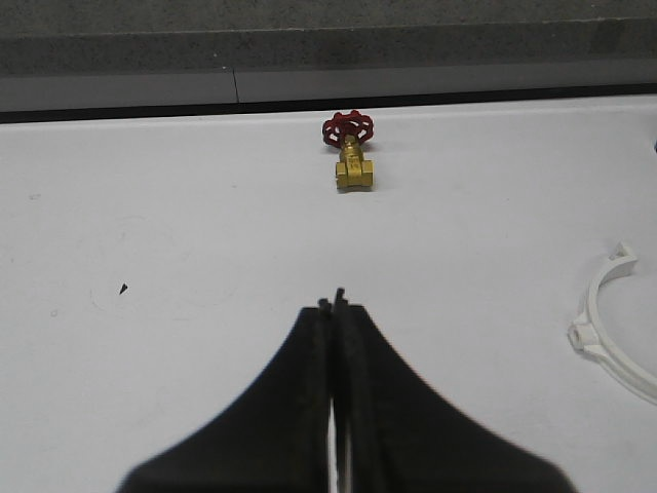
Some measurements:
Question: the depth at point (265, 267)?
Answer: 16.4 inches

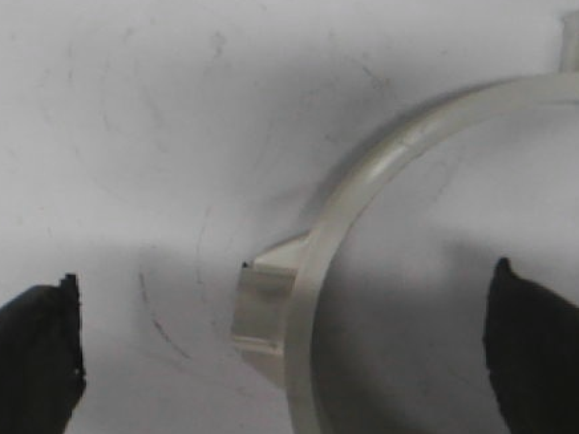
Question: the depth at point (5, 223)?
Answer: 6.3 inches

